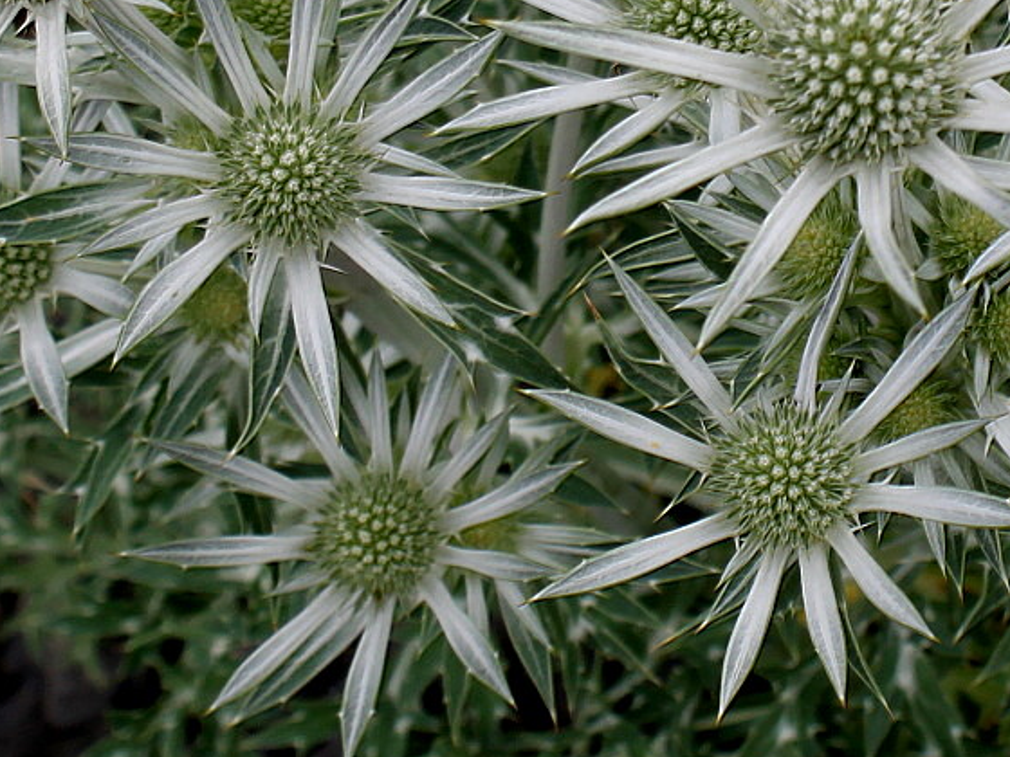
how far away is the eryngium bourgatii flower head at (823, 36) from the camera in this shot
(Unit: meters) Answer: 0.211 meters from the camera.
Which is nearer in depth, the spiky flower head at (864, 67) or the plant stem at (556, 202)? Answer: The spiky flower head is in front.
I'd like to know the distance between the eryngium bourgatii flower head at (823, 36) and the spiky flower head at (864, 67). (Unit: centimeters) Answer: That's roughly 0.5 centimeters.
